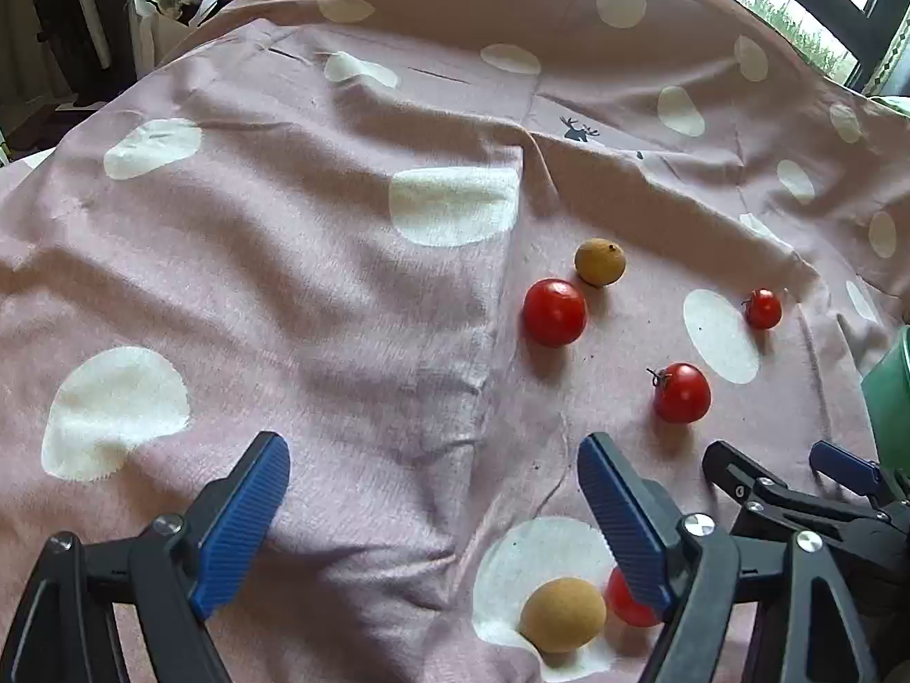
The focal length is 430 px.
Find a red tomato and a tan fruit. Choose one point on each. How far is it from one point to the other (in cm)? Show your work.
Red tomato: at (554, 311), depth: about 17.5 cm
Tan fruit: at (565, 611), depth: about 10.4 cm
Gap in the image plane: about 9.4 cm
Depth gap = 17.5 - 10.4 = 7.1 cm
Straight-line distance = sqrt(gap in the image plane^2 + depth gap^2) = sqrt(9.4^2 + 7.1^2) = 11.8 cm
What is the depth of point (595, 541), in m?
0.14
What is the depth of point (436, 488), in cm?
11.4
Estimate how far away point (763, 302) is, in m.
0.22
